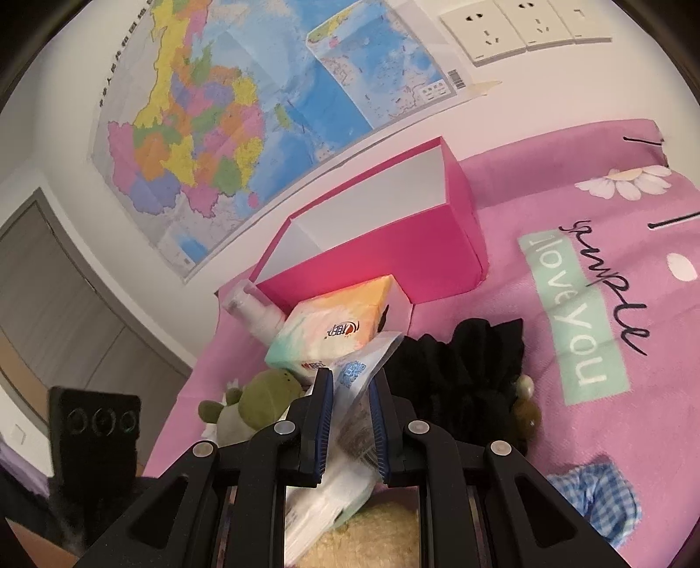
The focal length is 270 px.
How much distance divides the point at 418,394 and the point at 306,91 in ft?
1.354

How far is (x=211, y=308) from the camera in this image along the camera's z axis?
33.67 inches

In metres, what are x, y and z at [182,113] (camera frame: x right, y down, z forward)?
(-0.333, -0.383, 0.347)

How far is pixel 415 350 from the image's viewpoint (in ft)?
0.550

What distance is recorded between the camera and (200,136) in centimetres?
38.4

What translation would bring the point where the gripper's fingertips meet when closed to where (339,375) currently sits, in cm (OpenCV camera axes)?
(-0.6, -0.6, -1.3)

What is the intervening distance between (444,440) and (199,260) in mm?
781

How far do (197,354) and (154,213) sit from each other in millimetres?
946

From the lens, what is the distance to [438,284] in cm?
23.6

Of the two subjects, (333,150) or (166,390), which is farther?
(166,390)

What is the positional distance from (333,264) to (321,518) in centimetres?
20.7

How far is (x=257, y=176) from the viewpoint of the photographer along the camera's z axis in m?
0.432

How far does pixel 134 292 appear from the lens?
1044 millimetres

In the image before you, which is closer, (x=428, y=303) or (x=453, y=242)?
(x=453, y=242)

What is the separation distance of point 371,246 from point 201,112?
0.448 m

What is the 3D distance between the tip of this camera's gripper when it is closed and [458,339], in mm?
69

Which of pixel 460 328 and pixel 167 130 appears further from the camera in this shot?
pixel 167 130

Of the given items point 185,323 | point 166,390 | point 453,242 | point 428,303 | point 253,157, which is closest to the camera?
point 453,242

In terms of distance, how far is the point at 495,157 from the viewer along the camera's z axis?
0.283 metres

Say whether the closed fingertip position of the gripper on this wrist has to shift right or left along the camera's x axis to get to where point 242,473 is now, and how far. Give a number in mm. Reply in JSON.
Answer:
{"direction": "left", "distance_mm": 30}

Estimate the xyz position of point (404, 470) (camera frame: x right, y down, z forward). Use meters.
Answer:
(0.015, 0.046, 0.065)

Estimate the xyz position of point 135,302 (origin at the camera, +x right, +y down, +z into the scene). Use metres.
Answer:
(-1.206, -0.029, 1.146)

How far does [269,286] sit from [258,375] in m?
0.114

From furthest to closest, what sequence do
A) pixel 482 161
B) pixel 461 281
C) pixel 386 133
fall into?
pixel 386 133
pixel 482 161
pixel 461 281

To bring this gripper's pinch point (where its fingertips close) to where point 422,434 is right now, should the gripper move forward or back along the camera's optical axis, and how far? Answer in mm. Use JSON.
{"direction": "back", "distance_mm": 55}

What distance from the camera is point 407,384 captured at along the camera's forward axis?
6.27 inches

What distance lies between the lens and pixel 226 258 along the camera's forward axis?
63.1cm
